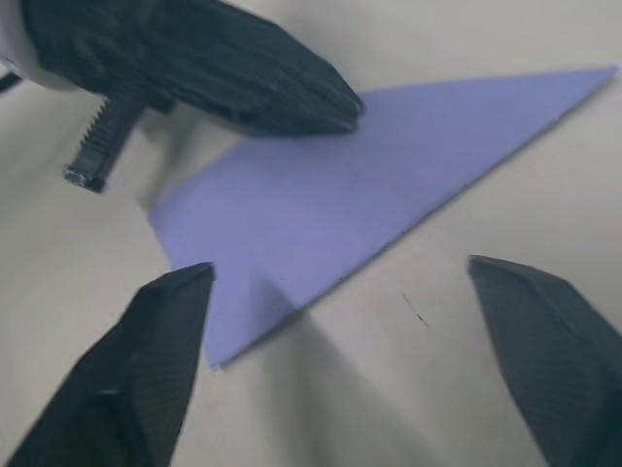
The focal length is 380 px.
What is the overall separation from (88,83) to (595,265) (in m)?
0.169

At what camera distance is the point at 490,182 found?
114 mm

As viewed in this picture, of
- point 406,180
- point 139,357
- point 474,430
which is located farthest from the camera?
point 406,180

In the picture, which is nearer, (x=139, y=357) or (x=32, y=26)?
(x=139, y=357)

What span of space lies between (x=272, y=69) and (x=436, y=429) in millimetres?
114

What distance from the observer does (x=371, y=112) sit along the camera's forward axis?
0.449ft

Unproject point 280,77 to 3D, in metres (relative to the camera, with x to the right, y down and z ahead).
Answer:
(-0.010, -0.050, 0.124)

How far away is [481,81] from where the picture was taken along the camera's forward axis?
12.8 cm

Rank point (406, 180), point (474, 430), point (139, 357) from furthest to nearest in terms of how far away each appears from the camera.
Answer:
point (406, 180)
point (474, 430)
point (139, 357)

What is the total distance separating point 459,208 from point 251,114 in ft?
0.243

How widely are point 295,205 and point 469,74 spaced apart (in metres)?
0.075

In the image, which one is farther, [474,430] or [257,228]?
[257,228]

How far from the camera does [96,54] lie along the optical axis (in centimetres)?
12.4

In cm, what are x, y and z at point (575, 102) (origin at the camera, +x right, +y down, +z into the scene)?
(8.0, -3.9, 11.4)

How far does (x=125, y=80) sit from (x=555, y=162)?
0.141 metres

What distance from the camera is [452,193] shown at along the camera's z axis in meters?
0.115

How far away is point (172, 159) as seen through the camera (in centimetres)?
16.9

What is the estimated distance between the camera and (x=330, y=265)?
0.386ft

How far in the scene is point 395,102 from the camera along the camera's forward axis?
0.445 ft

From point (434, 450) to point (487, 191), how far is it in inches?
2.83

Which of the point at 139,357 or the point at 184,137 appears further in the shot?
the point at 184,137

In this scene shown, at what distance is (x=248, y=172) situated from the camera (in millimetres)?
147

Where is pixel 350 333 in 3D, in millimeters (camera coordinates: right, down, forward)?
(11, 30, 110)
